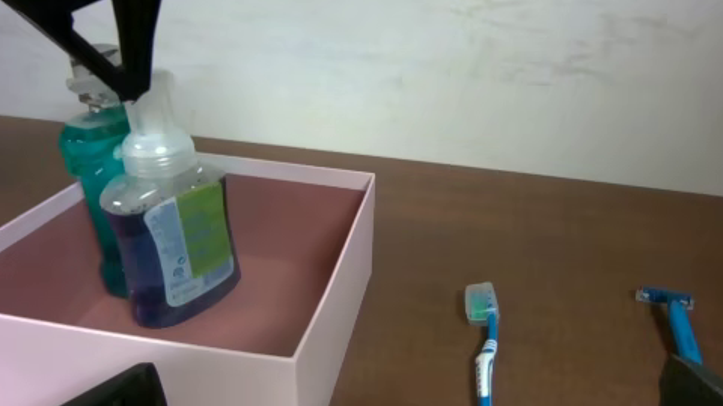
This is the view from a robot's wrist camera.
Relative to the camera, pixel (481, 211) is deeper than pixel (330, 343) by 241 mm.
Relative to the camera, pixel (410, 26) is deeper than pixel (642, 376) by 241 mm.
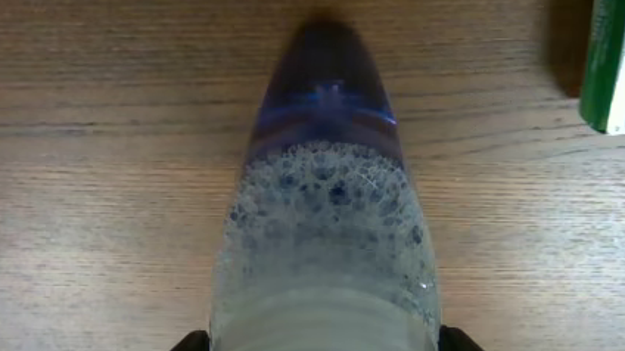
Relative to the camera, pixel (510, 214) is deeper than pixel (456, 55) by 31 mm.
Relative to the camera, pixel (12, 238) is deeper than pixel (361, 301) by 140 mm.
